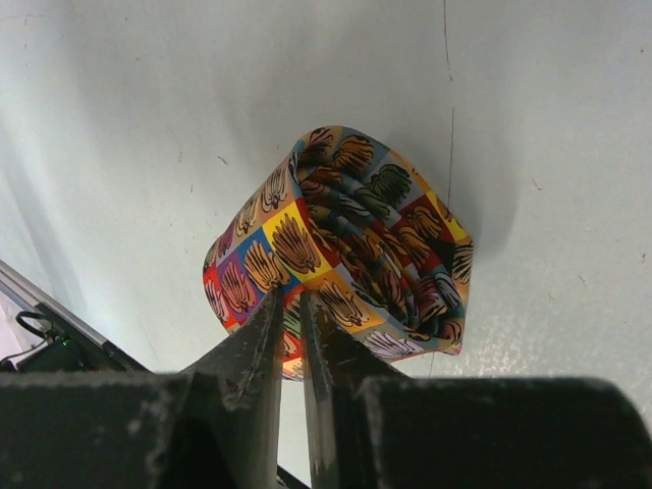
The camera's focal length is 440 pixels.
1. What depth would a depth sensor at the camera report for the point at column 376, row 60? [centimetres] A rough figure will do. Digits only.
16
2. How far back from the lens is the point at column 319, row 356? [centimetres] A rough figure will do. Digits only.
10
3. which one is more distant the point at column 250, row 220 or the point at column 241, row 184
point at column 241, row 184
4. Given 13 centimeters, is the point at column 348, row 75 nearer the camera than that? Answer yes or no.
No.
